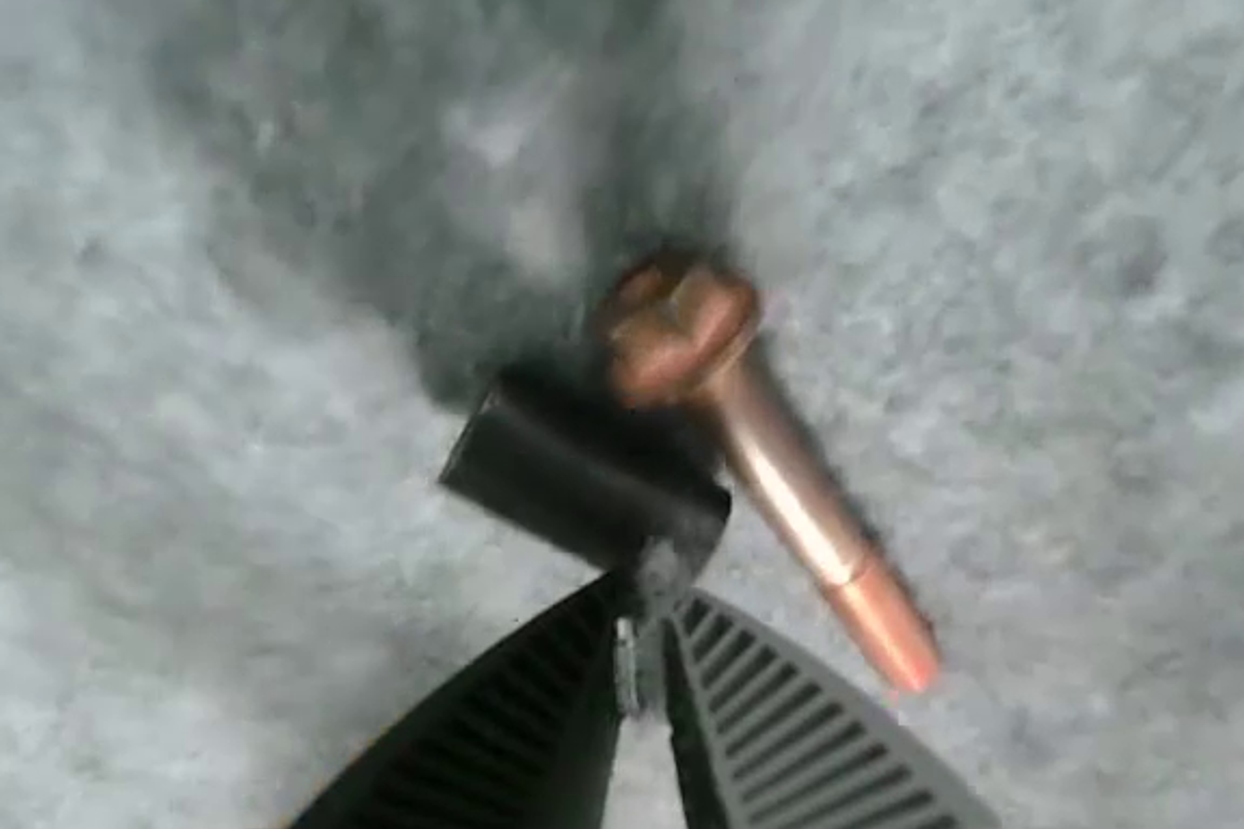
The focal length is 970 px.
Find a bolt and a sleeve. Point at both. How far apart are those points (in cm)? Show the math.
Bolt: pixel (756, 450), depth ≈ 11.8 cm
Sleeve: pixel (579, 482), depth ≈ 11.9 cm
Difference in the image plane ≈ 2.2 cm
Depth difference = 11.9 − 11.8 = 0.1 cm
Distance = √(difference in the image plane² + depth difference²) = √(2.2² + 0.1²) = 2.2 cm
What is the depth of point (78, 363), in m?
0.128
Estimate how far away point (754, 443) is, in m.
0.118
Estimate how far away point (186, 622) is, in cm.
15.1
